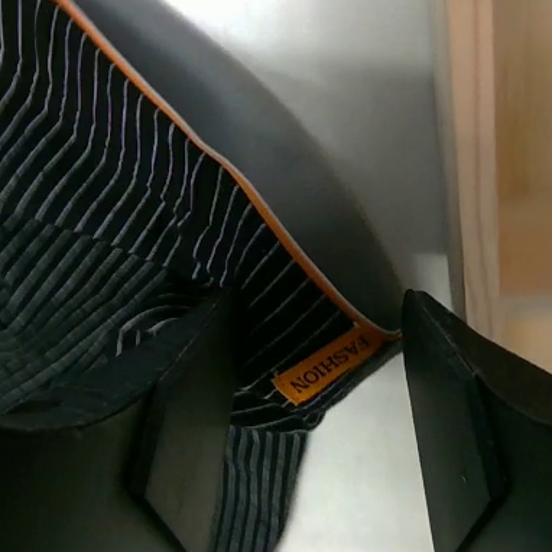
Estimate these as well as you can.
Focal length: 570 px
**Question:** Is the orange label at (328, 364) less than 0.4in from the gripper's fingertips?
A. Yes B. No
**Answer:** B

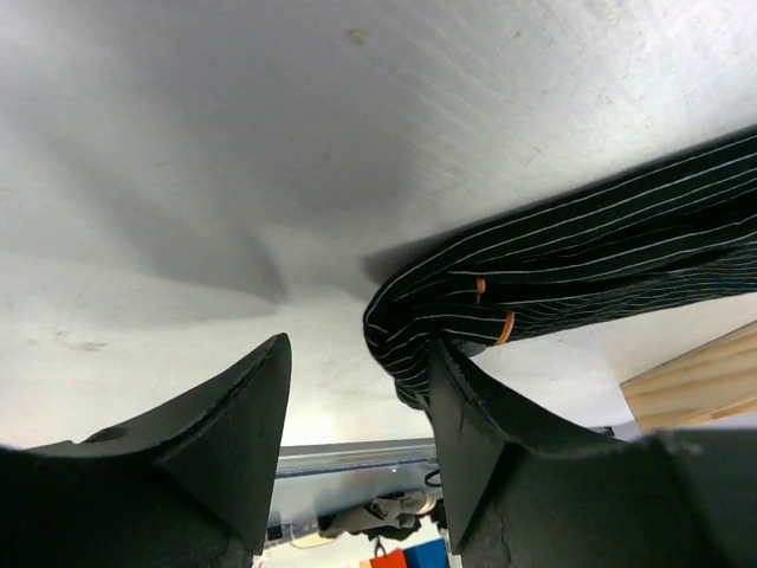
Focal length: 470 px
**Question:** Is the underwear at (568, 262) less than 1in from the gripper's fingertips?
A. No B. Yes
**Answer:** A

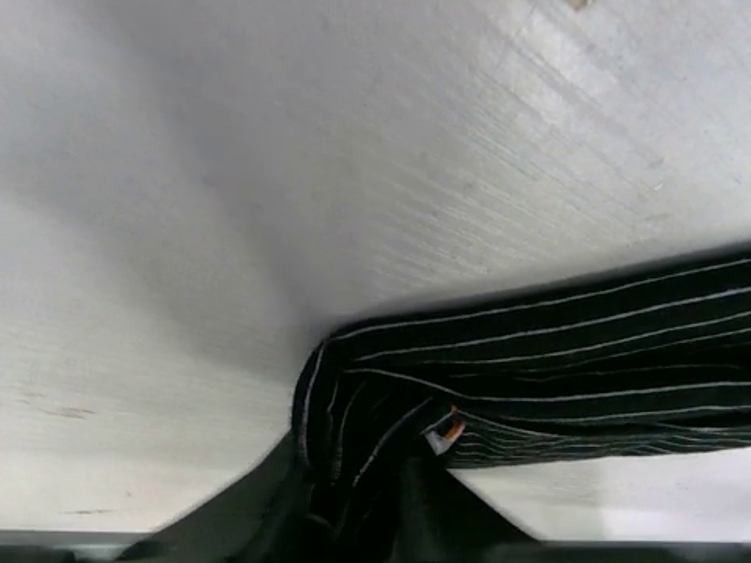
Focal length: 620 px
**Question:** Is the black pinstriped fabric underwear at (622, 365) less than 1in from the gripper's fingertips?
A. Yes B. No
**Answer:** B

